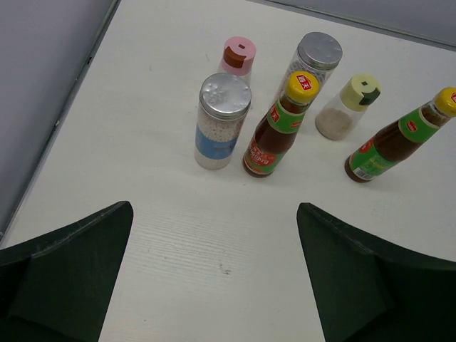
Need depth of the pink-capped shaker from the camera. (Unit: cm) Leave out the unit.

38.4

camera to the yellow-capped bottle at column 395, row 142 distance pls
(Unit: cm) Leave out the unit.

35.7

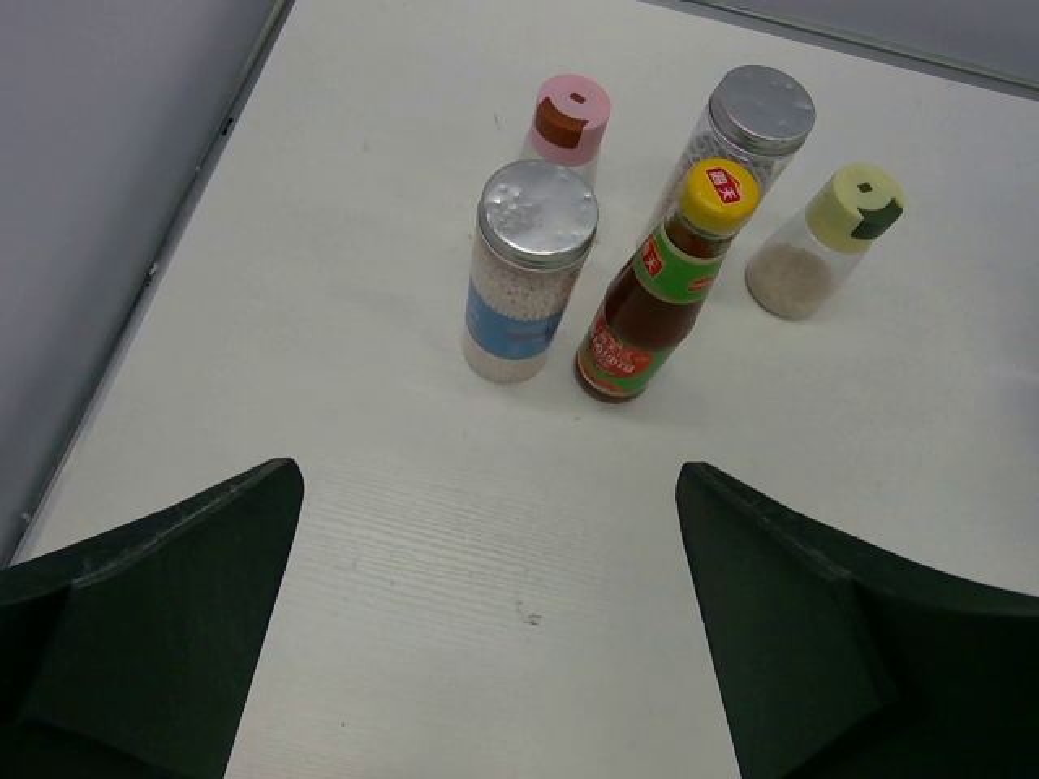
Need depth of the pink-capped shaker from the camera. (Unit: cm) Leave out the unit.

37.6

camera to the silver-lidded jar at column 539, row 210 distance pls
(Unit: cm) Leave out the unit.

29.4

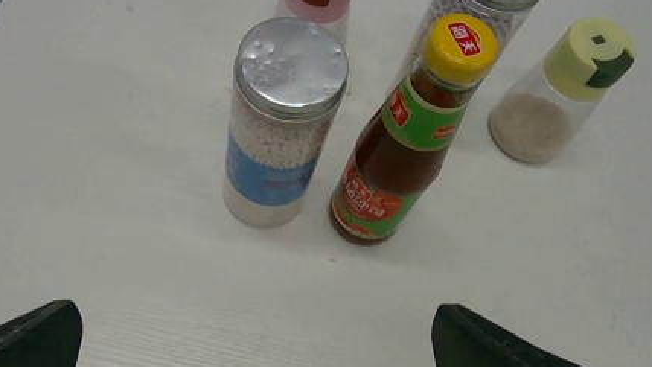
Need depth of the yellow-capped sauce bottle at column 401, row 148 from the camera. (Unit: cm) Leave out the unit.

31.2

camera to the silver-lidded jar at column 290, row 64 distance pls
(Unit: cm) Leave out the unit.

29.3

